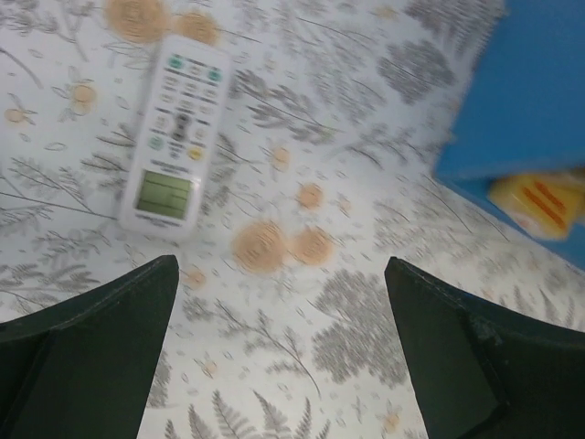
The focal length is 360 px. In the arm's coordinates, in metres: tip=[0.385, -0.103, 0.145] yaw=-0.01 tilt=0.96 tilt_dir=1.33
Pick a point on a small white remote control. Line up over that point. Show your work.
Small white remote control: at (175, 139)
Where the gripper would land: (233, 254)
Gap right in the picture ≈ -0.042 m
Gap up in the picture ≈ 0.075 m
Picture right, in the arm's axes = (cos(yaw), sin(yaw)) = (cos(-0.01), sin(-0.01)) = (1.000, -0.010)
Picture up, in the arm's axes = (-sin(yaw), cos(yaw)) = (0.010, 1.000)
Move = gap right × picture right + gap up × picture up = -0.042 × (1.000, -0.010) + 0.075 × (0.010, 1.000) = (-0.041, 0.075) m
Goal = tip + move = (0.385, -0.103) + (-0.041, 0.075) = (0.344, -0.028) m
Length of the move = √((-0.041)² + 0.075²) = 0.085 m
Lined up before the move (within 0.02 m)? 0.085 ≥ 0.02, so no
